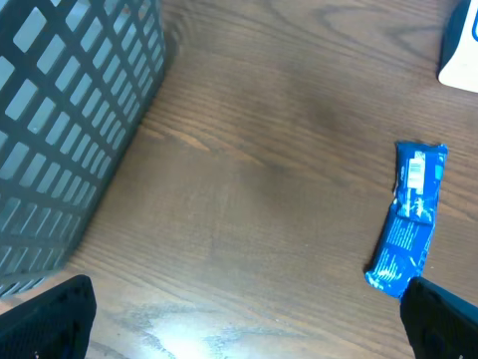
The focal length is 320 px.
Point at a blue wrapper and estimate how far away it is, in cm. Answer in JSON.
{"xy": [410, 222], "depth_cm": 37.5}
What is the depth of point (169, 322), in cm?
36.8
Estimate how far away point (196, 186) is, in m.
0.409
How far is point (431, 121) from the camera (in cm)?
43.5
